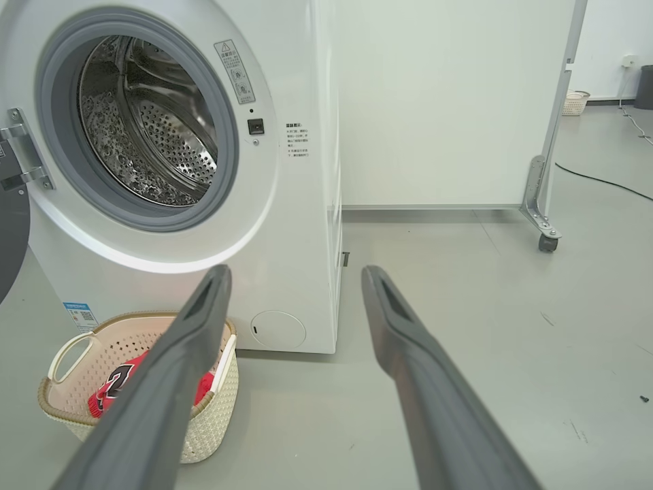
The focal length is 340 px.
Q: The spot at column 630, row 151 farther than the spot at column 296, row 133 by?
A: 1246 mm
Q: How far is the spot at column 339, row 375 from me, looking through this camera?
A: 638 mm
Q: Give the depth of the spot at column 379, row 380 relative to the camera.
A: 626 mm
